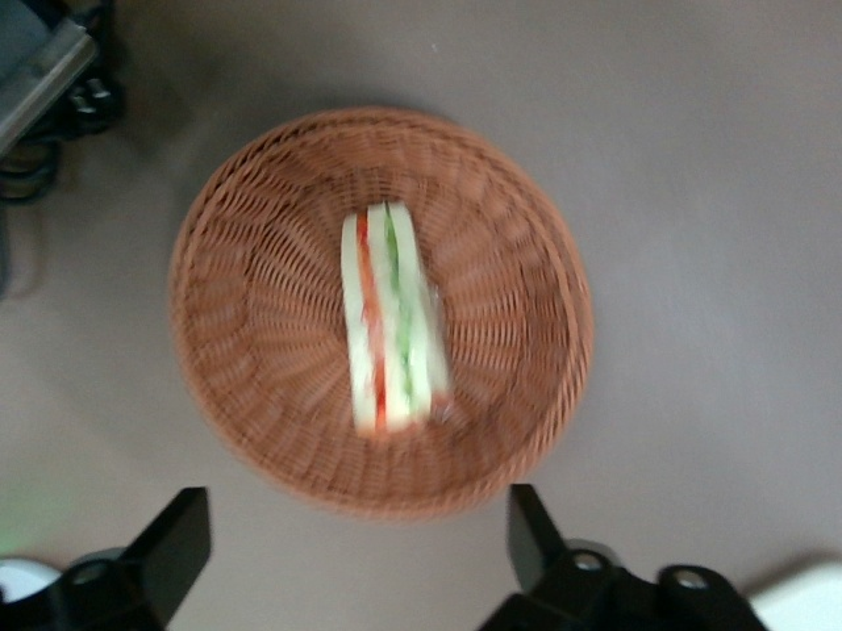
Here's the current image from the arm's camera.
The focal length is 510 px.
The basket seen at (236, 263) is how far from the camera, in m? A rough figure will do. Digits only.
0.37
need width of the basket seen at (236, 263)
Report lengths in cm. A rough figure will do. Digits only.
29
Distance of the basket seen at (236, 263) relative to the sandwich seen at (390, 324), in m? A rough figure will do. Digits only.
0.14
